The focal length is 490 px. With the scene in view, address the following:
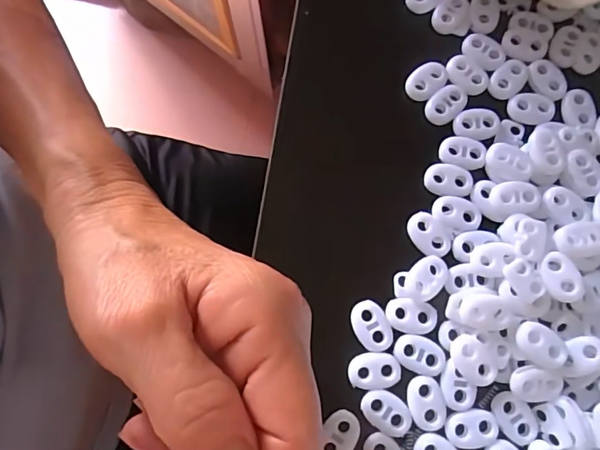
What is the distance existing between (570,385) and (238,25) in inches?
29.54

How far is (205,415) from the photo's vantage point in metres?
0.128

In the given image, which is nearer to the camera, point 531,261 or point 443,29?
point 531,261

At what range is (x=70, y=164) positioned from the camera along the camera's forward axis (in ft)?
0.590

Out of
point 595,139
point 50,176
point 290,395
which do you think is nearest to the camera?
point 290,395

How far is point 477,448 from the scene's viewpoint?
0.203 metres

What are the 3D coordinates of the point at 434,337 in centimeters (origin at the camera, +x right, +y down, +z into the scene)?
(6.0, 5.0, 21.3)

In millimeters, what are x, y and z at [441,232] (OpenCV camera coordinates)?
(65, 3, 222)

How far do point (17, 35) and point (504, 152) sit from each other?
222mm

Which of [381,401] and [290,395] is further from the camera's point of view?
[381,401]

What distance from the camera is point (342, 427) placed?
206 mm

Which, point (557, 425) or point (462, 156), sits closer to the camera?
point (557, 425)

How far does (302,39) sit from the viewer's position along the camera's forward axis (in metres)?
0.364

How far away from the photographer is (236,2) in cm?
74.3

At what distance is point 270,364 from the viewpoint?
0.141 meters

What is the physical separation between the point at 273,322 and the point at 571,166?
16.4 cm

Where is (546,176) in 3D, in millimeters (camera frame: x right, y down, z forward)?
(115, -22, 223)

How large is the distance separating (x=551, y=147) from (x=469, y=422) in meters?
0.130

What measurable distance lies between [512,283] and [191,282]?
0.140 m

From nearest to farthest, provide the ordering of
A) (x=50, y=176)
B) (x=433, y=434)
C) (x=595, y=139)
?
(x=50, y=176) < (x=433, y=434) < (x=595, y=139)

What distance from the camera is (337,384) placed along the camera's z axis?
0.211m

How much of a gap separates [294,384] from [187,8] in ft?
2.883

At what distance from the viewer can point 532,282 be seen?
0.206 m
